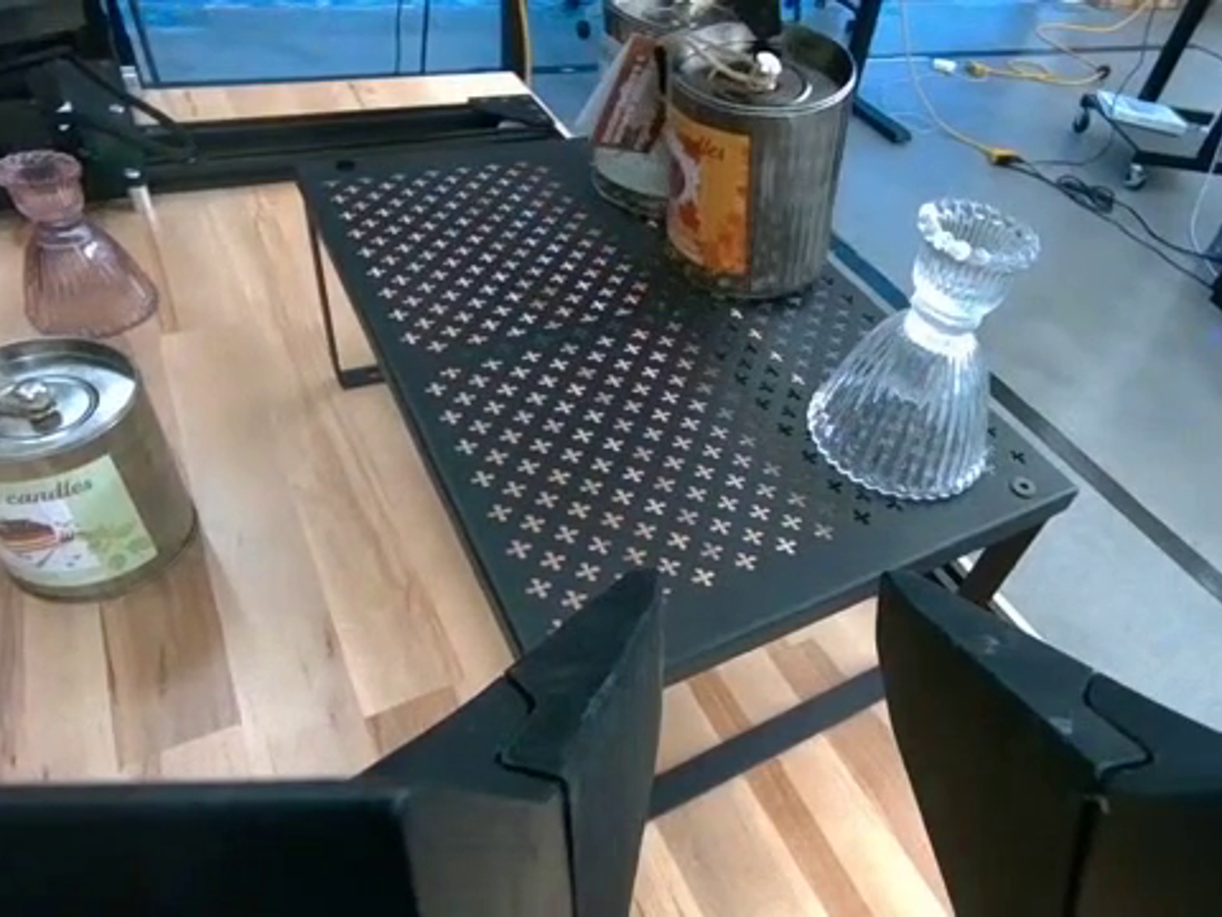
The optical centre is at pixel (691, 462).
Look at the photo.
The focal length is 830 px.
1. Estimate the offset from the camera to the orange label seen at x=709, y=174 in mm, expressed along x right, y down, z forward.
1, -113, 330
